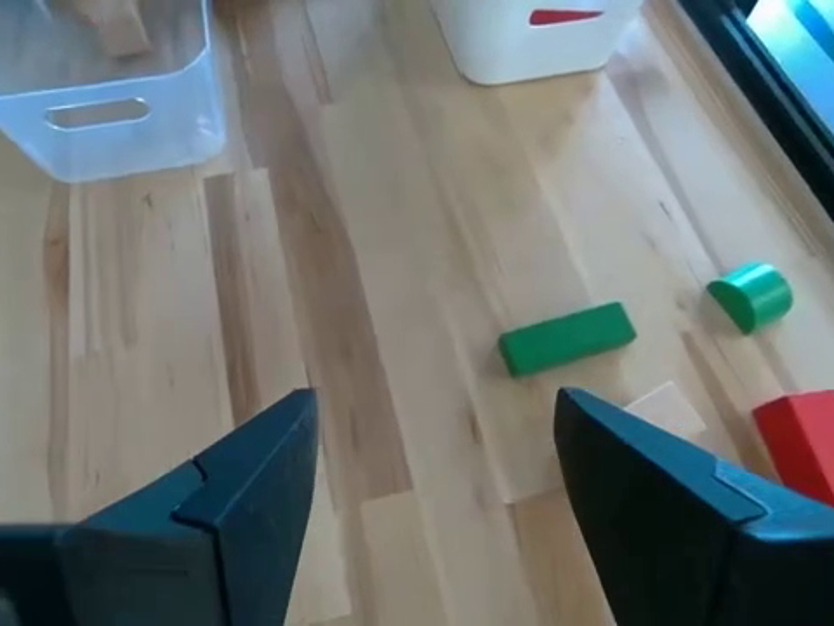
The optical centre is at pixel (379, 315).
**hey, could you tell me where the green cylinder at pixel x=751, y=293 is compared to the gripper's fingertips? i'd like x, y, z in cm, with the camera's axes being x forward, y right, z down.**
(22.2, 20.3, -3.1)

